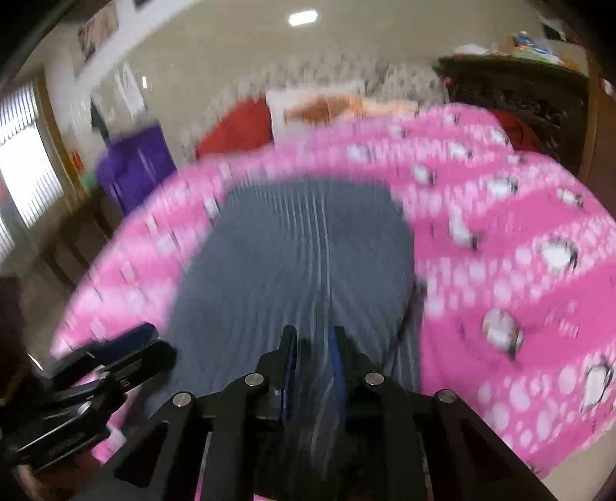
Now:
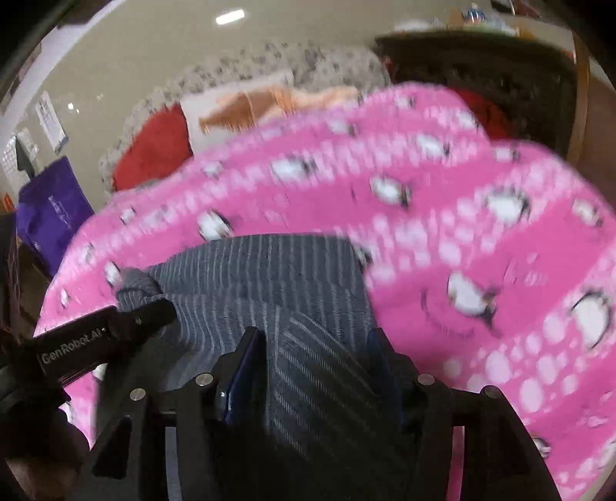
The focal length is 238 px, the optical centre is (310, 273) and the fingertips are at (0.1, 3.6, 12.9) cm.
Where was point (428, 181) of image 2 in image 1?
[450, 172]
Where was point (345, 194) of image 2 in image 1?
[393, 174]
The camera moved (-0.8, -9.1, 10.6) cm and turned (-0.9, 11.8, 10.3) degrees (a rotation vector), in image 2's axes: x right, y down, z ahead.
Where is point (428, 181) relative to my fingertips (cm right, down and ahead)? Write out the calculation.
In image 1: (450, 172)
Lens distortion: too large to triangulate
Depth ≈ 21.9 cm
Right of the camera ≈ 12.7 cm
Down from the camera ≈ -9.8 cm
From the fingertips = (right, down, depth) − fingertips = (12.7, -9.8, 21.9) − (0.1, 3.6, 12.9) = (12.6, -13.4, 9.0) cm
Between the fingers? no
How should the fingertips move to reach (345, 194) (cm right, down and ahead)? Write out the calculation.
In image 1: (393, 174)
Lens distortion: too large to triangulate
Depth ≈ 22.8 cm
Right of the camera ≈ 3.6 cm
Down from the camera ≈ -7.9 cm
From the fingertips = (right, down, depth) − fingertips = (3.6, -7.9, 22.8) − (0.1, 3.6, 12.9) = (3.5, -11.5, 9.9) cm
Between the fingers? no
